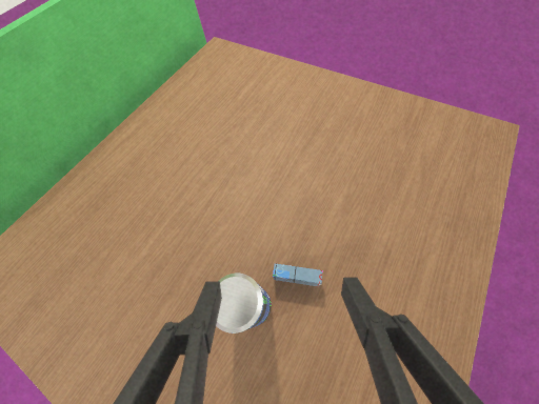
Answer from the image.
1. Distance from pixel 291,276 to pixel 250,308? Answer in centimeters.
11
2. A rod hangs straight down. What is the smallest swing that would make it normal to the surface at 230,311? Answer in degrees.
0
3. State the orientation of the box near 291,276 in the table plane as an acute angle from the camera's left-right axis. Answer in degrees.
9
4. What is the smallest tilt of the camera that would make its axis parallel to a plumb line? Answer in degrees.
26
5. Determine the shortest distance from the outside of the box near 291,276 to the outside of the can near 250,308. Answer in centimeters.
2
